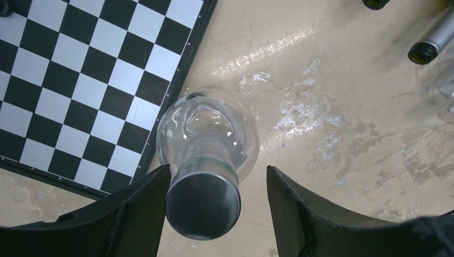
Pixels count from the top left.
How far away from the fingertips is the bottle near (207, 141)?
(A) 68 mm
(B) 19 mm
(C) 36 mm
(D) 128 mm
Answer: B
